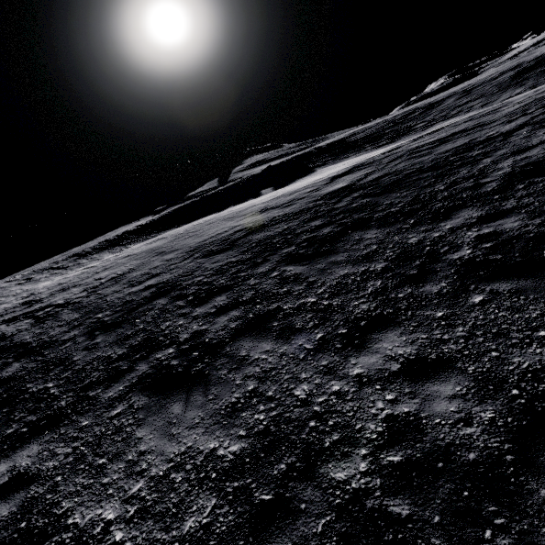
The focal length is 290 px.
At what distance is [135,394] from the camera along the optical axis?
5033mm

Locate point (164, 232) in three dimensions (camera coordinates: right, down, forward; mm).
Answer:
(-8569, -3171, 23492)

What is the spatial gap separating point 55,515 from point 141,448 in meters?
1.10

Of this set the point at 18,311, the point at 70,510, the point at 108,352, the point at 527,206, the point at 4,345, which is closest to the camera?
the point at 70,510

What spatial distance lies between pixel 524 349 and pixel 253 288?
193 inches

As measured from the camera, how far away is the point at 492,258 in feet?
15.7

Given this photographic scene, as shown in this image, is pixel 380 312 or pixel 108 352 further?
pixel 108 352

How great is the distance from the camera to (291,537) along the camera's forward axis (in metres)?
2.57

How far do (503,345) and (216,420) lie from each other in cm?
370

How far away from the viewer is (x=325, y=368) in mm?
4072

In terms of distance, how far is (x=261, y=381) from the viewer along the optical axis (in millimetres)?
4281

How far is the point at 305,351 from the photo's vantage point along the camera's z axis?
4.49 meters

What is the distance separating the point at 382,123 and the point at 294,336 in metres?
44.8

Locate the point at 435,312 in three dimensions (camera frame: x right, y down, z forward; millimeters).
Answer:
(2378, 583, 4251)

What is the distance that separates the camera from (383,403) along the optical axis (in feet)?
10.9

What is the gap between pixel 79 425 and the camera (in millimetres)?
4861

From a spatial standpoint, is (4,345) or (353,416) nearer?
(353,416)

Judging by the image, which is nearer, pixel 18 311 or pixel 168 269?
pixel 168 269

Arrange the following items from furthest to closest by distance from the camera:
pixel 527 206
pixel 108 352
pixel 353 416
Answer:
pixel 108 352
pixel 527 206
pixel 353 416

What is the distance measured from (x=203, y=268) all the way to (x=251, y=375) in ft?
17.9

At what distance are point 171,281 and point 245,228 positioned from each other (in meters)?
3.89

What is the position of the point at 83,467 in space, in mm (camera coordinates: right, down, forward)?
(-2592, 2683, 4055)

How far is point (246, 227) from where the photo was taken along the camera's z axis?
11902 millimetres
